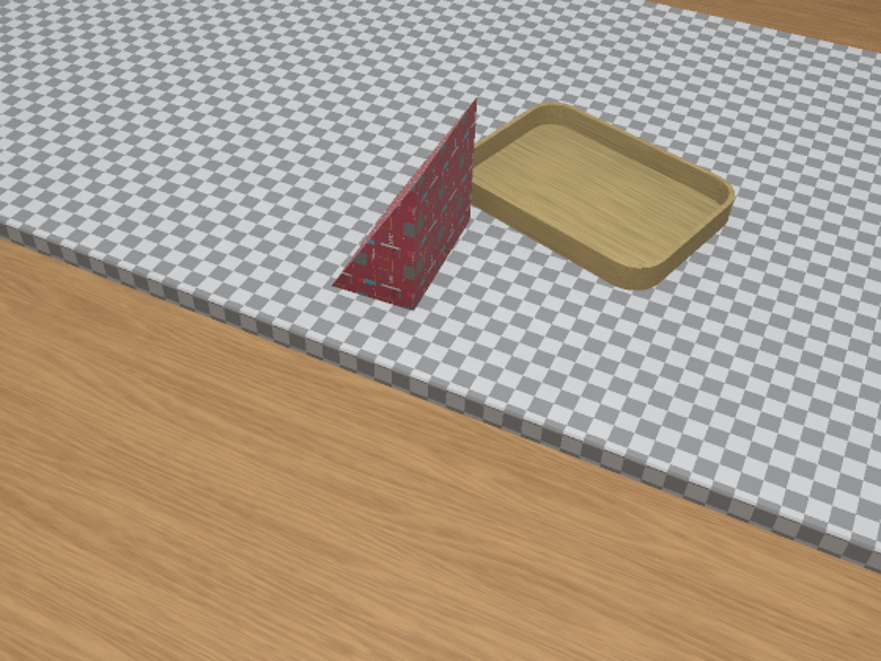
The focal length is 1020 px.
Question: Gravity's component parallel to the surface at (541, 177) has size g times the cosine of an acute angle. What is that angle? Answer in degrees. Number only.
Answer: 90

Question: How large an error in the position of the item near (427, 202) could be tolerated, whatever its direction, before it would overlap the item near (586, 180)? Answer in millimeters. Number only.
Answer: 22

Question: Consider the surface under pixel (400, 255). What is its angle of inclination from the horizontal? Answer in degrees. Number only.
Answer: 90

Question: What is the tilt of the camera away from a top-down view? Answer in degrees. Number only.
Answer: 44

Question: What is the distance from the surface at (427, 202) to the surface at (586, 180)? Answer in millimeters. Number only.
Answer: 287

